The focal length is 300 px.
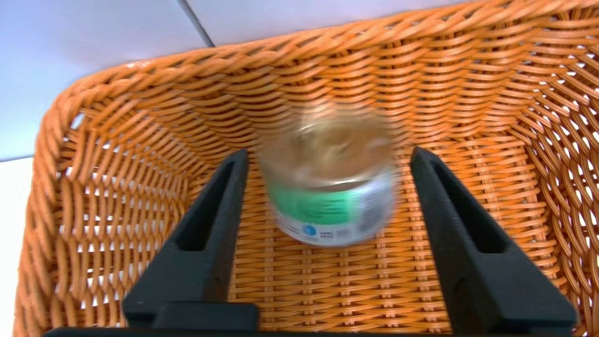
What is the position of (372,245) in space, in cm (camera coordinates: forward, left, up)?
(19.3, -4.5, -4.8)

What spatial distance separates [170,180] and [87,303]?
8.3cm

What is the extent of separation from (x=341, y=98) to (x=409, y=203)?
84 mm

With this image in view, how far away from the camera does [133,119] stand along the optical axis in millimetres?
165

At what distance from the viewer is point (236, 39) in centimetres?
14.8

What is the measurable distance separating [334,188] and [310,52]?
6.5 centimetres

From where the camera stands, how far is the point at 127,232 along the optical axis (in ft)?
0.548

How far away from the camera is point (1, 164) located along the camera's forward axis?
251 millimetres

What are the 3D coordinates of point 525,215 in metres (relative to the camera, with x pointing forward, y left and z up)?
(0.182, -0.135, -0.027)

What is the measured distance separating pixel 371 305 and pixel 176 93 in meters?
0.165

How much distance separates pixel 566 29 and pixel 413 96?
0.071 meters

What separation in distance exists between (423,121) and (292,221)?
104mm

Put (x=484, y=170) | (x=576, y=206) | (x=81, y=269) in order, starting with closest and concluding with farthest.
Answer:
(x=81, y=269)
(x=576, y=206)
(x=484, y=170)

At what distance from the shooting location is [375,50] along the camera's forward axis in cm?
14.2

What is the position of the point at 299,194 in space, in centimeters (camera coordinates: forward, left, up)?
(15.0, 0.1, -1.2)

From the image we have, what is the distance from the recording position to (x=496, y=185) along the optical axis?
19.0 centimetres

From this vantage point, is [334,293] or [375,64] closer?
[375,64]

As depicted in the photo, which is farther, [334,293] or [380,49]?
[334,293]

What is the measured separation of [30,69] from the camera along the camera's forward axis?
152 mm

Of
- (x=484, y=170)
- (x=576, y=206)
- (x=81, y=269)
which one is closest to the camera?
(x=81, y=269)

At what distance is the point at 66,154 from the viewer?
5.73 inches

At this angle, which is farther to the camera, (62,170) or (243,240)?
(243,240)

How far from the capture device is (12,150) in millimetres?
239
